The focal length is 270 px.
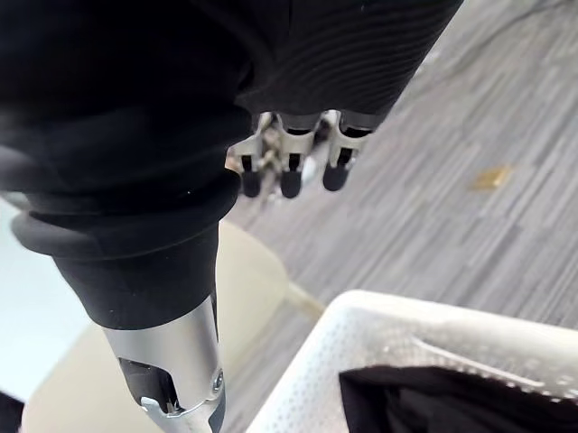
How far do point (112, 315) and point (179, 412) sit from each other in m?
0.048

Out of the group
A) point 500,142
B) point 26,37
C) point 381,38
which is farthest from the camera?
point 500,142

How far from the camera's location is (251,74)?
6.2cm

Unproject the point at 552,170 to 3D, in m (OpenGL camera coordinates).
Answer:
(0.824, 0.170, -0.823)

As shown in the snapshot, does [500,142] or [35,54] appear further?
[500,142]

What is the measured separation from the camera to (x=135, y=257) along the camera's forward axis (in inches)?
2.43

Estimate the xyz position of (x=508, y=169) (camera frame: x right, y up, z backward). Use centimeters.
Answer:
(76.7, 19.2, -92.1)

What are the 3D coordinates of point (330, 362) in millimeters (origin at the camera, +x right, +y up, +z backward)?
(62, -170, -342)

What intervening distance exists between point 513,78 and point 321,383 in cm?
148.2

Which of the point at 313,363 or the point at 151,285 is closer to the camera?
the point at 151,285

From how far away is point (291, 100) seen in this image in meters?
0.078

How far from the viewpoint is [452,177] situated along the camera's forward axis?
1058mm

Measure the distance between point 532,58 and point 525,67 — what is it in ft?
0.193

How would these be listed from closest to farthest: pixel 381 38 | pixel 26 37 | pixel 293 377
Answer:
1. pixel 26 37
2. pixel 381 38
3. pixel 293 377

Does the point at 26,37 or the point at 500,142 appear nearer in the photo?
the point at 26,37

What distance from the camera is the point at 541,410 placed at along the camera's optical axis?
0.189 metres

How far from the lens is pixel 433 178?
111.3 centimetres

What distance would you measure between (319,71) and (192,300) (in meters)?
0.071

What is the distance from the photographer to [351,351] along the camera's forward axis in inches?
13.23

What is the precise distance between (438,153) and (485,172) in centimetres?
24.0

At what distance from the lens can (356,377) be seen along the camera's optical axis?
29.9 centimetres

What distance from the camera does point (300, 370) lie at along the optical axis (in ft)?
1.096
